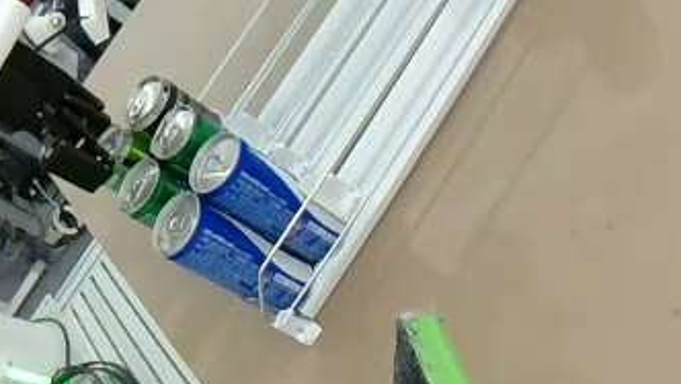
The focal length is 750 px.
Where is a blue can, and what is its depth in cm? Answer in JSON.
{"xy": [193, 235], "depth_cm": 52.8}
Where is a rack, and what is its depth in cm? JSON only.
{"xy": [390, 33], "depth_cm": 69.4}
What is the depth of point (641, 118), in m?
0.469
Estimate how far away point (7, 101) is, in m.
0.591
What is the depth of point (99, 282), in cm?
113.3
